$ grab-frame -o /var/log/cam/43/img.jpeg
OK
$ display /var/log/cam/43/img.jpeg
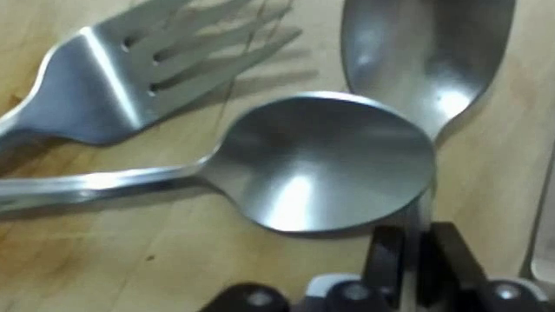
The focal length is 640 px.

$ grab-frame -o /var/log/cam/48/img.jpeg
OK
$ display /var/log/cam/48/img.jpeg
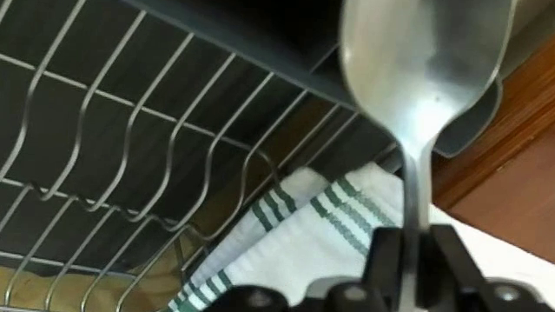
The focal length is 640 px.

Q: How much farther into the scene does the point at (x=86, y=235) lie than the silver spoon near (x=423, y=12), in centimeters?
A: about 31.8 cm
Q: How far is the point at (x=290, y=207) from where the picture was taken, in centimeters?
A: about 40.6 cm
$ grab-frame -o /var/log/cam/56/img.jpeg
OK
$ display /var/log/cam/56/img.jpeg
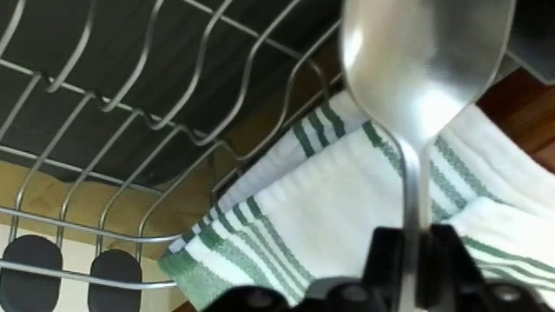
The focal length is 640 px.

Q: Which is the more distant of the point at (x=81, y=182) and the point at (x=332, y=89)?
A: the point at (x=81, y=182)
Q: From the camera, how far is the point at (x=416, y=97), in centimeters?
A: about 16.0 cm
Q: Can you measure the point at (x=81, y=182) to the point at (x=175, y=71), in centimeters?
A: about 12.9 cm
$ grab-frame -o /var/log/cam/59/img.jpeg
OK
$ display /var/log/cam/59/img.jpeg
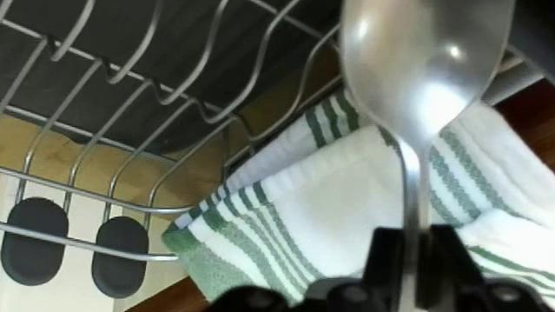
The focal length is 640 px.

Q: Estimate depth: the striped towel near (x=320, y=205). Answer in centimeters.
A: about 34.1 cm
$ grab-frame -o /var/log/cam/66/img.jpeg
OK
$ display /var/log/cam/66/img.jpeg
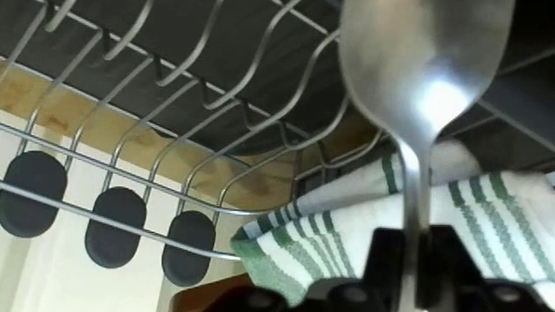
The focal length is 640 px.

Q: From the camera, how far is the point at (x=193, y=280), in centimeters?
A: about 48.5 cm
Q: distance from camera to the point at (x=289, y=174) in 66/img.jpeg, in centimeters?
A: about 48.2 cm
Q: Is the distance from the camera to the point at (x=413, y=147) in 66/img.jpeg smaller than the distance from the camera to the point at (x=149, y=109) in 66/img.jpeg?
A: yes
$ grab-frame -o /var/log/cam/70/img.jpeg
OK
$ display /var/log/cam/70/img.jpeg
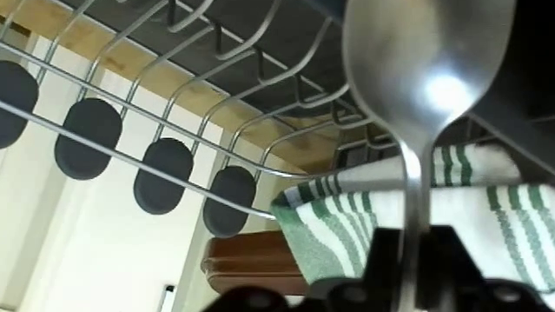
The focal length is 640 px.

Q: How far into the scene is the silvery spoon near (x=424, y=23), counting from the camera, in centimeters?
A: about 15.3 cm
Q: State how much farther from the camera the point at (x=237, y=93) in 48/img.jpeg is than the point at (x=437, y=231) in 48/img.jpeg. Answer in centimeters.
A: about 25.7 cm
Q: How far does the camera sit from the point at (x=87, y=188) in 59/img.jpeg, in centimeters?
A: about 47.1 cm
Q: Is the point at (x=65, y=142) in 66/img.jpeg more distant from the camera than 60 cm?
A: no
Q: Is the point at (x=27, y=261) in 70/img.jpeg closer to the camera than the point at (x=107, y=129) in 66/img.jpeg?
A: no
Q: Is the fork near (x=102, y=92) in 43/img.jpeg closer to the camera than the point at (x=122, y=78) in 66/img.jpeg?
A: yes
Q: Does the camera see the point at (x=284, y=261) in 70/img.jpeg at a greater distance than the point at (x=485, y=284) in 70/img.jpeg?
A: yes
